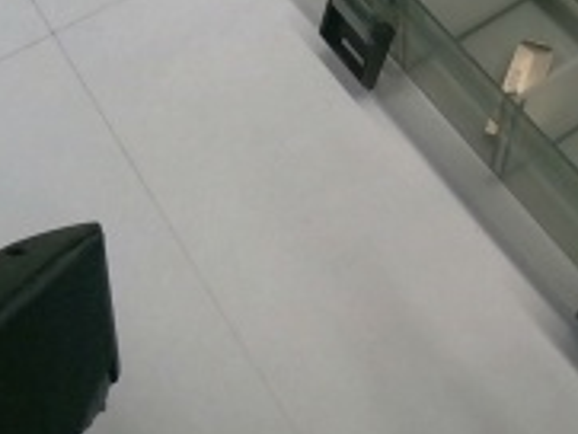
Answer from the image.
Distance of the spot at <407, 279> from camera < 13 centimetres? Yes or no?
No
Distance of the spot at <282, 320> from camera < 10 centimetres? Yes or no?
No
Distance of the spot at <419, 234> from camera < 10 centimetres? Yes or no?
No
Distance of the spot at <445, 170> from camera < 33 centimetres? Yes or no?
Yes
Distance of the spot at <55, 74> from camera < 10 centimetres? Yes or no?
No
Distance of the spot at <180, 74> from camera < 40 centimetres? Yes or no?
Yes
